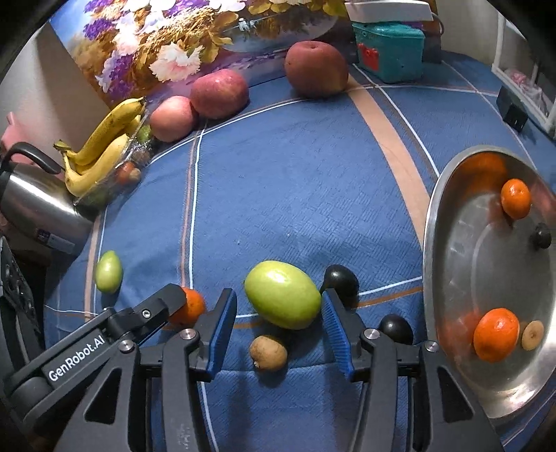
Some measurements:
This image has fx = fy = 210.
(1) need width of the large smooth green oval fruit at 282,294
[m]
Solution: 0.050
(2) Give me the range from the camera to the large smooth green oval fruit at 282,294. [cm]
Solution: 11.9
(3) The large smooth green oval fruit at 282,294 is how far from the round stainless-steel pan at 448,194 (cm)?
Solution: 13.8
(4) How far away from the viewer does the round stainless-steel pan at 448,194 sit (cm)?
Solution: 11.6
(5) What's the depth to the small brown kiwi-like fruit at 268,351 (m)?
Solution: 0.123
